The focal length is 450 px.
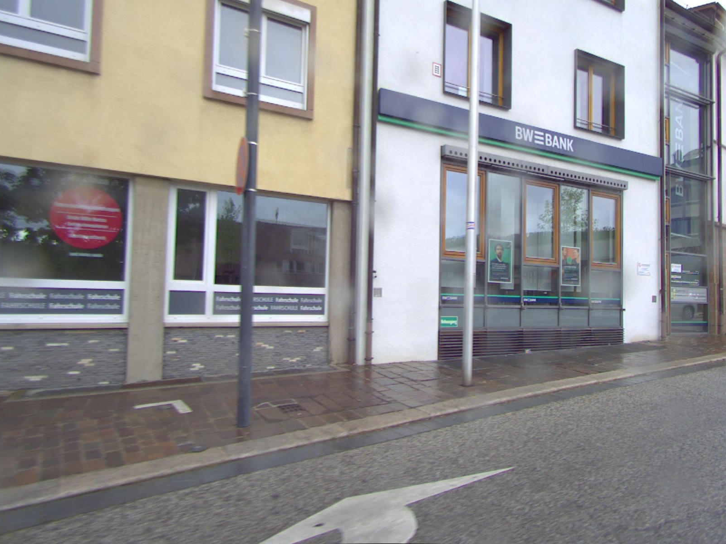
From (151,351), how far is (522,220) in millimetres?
7347

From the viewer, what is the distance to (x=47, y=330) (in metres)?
6.33

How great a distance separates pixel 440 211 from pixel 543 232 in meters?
3.20

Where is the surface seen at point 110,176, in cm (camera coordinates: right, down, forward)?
(-365, -133, 675)

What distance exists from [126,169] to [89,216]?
0.82 m

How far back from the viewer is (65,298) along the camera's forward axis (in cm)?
650

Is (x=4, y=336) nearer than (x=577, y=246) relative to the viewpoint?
Yes

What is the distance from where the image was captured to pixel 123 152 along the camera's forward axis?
6611 mm

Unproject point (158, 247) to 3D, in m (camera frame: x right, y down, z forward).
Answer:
(-3.04, -0.35, 6.88)

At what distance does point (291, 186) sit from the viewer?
7.60m

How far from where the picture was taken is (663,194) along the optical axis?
40.6 feet

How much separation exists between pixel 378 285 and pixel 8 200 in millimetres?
8735

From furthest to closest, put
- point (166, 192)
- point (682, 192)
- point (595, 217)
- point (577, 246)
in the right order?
point (682, 192)
point (595, 217)
point (577, 246)
point (166, 192)

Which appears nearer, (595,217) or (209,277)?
(209,277)

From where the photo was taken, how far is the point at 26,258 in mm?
11531

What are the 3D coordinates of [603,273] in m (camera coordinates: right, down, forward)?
(6.09, 0.02, 10.94)

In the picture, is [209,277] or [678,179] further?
[678,179]

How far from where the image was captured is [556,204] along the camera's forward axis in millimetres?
9813

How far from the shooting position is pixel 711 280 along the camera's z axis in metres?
12.9

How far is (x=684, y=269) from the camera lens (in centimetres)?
1263

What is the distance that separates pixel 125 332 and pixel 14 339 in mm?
1254

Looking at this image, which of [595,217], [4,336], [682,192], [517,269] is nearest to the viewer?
[4,336]

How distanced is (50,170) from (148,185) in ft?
6.87
